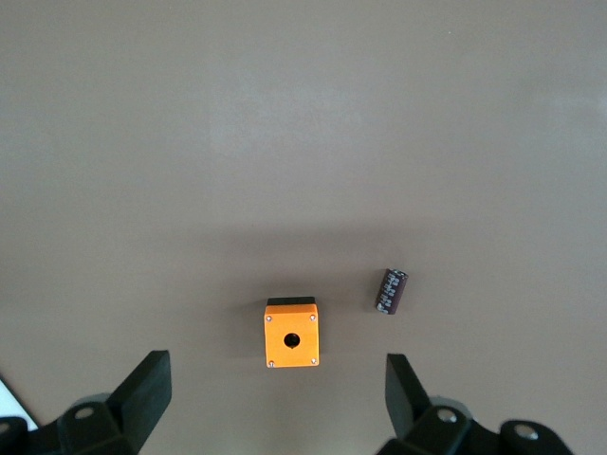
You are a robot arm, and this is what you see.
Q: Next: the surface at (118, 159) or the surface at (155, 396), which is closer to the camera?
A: The surface at (155, 396) is closer to the camera.
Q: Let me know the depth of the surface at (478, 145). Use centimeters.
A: Estimated at 52 cm.
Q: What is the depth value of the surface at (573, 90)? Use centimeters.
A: I'd estimate 51 cm.
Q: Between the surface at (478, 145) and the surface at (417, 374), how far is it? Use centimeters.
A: I get 36 cm.
